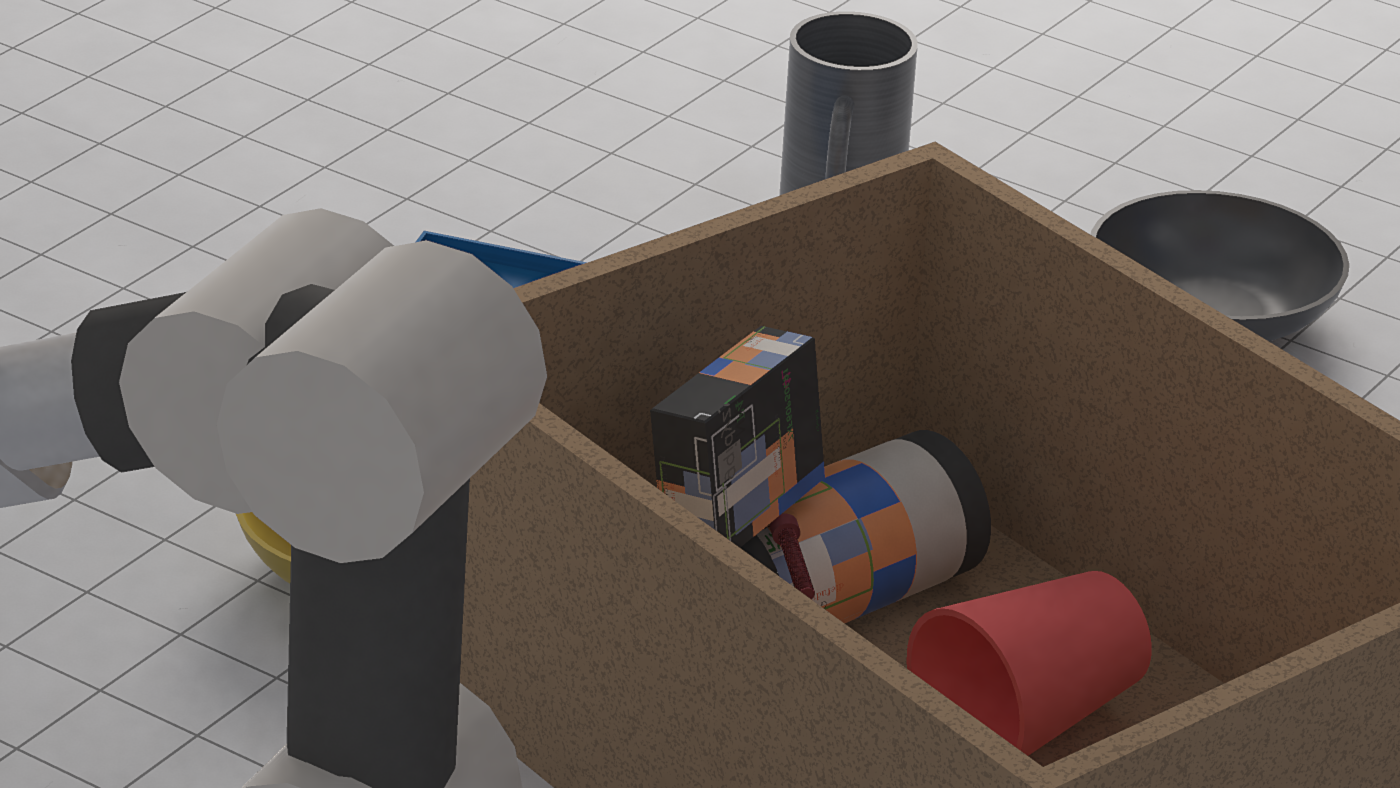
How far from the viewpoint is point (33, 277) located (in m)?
2.23

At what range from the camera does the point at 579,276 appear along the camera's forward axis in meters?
1.92

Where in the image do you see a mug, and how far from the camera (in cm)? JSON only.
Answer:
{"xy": [846, 95], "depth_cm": 224.5}

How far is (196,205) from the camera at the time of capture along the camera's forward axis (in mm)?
2300

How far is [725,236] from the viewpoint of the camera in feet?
6.42

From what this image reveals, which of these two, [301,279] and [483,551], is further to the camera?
[483,551]

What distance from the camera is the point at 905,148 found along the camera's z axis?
2.28 metres

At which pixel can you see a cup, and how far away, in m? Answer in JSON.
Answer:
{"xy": [1034, 654], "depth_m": 1.869}

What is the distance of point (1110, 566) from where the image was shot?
2.01m

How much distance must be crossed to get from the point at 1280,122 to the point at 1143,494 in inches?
20.31

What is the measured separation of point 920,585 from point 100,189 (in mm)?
554

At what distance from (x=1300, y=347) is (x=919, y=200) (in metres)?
0.29

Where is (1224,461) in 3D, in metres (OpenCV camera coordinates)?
(0.227, 0.029, 1.925)

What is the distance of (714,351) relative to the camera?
198.7cm

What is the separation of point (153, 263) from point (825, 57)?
1.188 ft

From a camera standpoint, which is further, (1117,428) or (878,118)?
(878,118)

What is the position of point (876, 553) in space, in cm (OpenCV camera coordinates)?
(7.8, 7.0, 195.9)

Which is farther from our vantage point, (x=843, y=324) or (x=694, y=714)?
(x=843, y=324)

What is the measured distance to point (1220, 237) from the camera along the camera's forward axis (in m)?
2.29
